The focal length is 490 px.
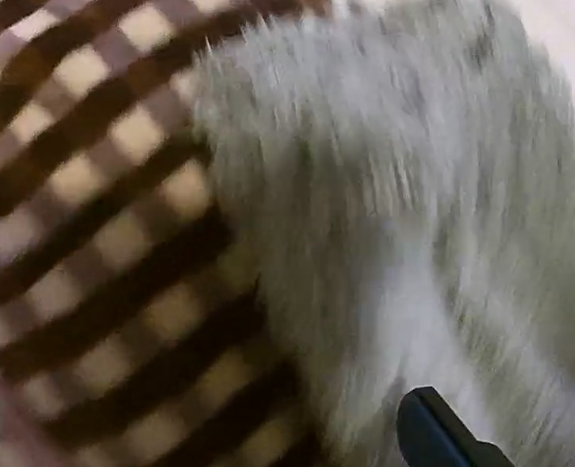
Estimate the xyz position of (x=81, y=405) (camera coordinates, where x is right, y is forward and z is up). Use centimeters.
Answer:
(-7.1, 15.5, -6.2)

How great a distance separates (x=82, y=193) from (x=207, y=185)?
44 millimetres

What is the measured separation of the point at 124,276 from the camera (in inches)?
6.33

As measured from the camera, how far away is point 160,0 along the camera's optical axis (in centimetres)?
17.6

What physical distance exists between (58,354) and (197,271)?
2.27 inches

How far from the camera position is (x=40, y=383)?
15.3 cm

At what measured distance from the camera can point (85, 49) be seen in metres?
0.163

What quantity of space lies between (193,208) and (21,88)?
78 millimetres

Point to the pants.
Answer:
(429,201)

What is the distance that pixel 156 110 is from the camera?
169mm

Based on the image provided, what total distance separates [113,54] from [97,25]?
0.047 feet

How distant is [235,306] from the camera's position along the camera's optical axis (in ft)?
0.560

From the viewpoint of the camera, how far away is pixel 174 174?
168mm

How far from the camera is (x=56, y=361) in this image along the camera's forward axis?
15.4cm

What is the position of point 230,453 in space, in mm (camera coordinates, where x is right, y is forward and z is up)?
(-18, 167, -81)
